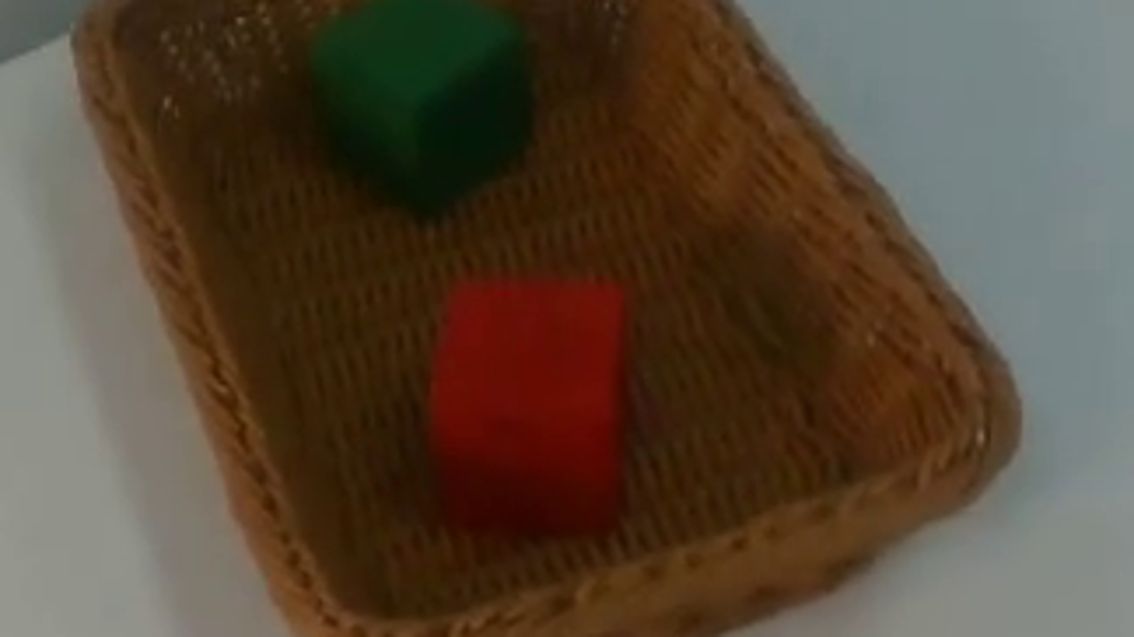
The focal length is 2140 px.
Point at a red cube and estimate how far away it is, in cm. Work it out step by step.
Position in the image: (530, 365)
Edges: (528, 281), (528, 533)
Size in the image = 533 - 281 = 252 px
Real size ~ 6.9 cm
Depth = focal length * real size / size in the image = 2140 * 6.9 / 252 = 58.6 cm
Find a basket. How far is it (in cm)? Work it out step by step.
Position in the image: (817, 397)
Edges: (193, 391), (839, 151)
Size in the image = sqrt((839 - 193)**2 + (391 - 151)**2) = 689 px
Real size ~ 19.5 cm
Depth = focal length * real size / size in the image = 2140 * 19.5 / 689 = 60.6 cm
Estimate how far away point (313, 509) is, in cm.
58.1
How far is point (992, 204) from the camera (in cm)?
68.0
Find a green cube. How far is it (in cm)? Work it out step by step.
Position in the image: (421, 68)
Edges: (341, 146), (516, 29)
Size in the image = sqrt((516 - 341)**2 + (146 - 29)**2) = 211 px
Real size ~ 6.7 cm
Depth = focal length * real size / size in the image = 2140 * 6.7 / 211 = 68.0 cm
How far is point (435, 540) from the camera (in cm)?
59.2
